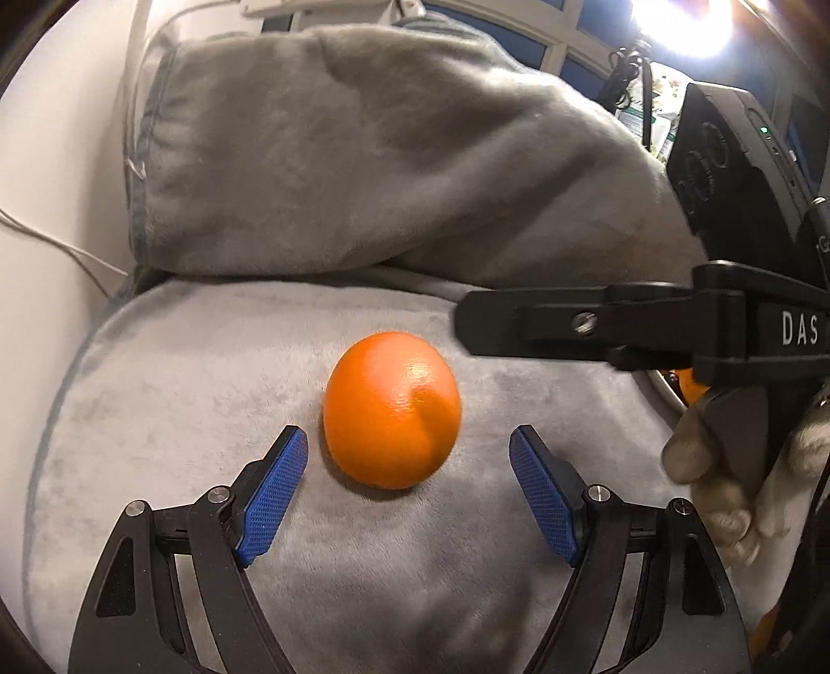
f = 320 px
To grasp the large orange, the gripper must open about 6.0cm.
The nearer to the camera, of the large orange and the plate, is the large orange.
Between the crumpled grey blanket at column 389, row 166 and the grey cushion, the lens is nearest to the grey cushion.
